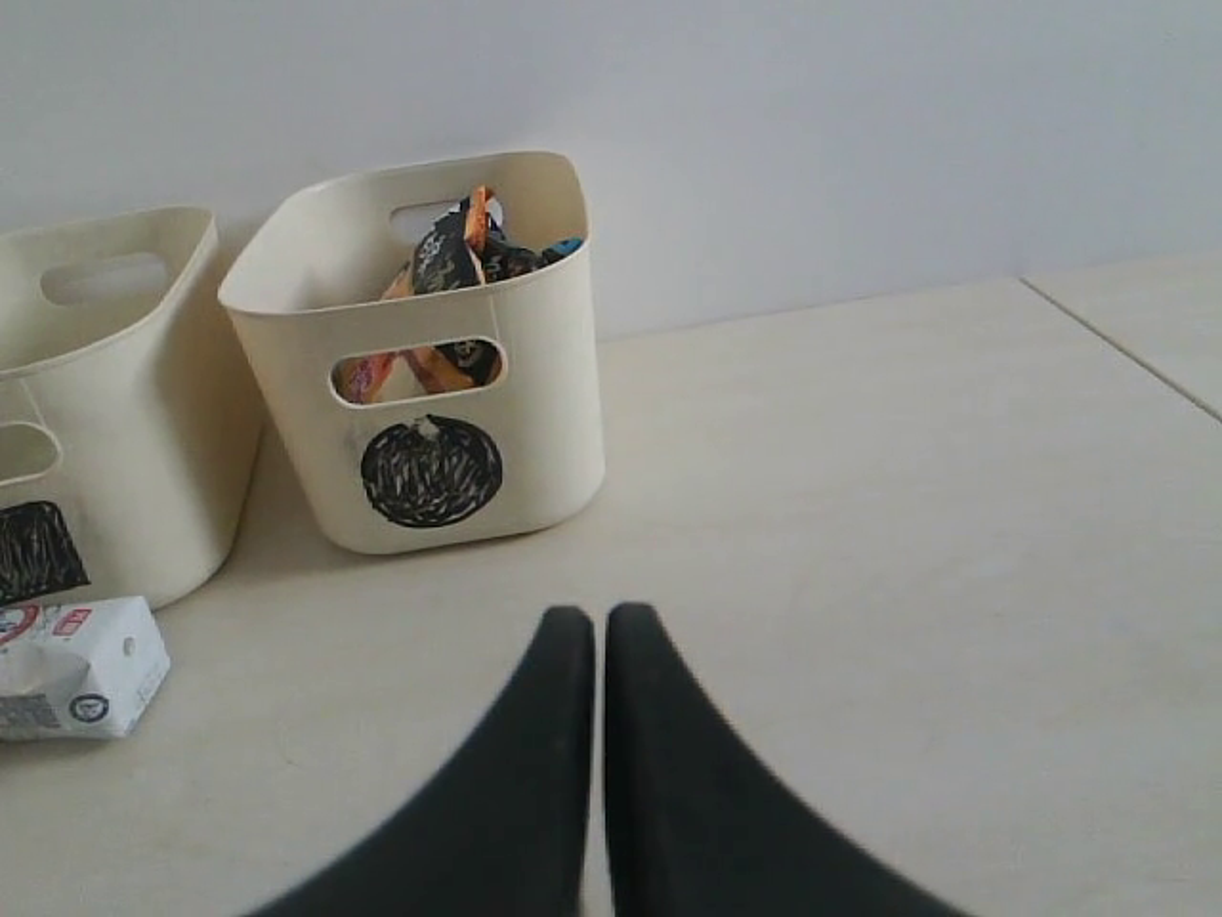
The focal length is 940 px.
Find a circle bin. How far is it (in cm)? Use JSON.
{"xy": [499, 459], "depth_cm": 45.3}
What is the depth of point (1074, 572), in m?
0.406
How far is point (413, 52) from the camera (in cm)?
57.9
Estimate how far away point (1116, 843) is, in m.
0.297
